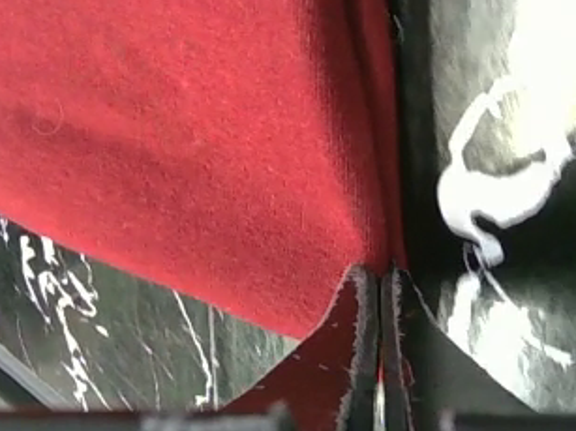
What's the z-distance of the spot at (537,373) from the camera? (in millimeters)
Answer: 141mm.
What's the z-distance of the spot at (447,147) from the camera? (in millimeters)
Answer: 133mm.
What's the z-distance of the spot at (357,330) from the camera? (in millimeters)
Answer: 108mm.
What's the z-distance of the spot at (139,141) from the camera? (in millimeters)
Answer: 188mm.
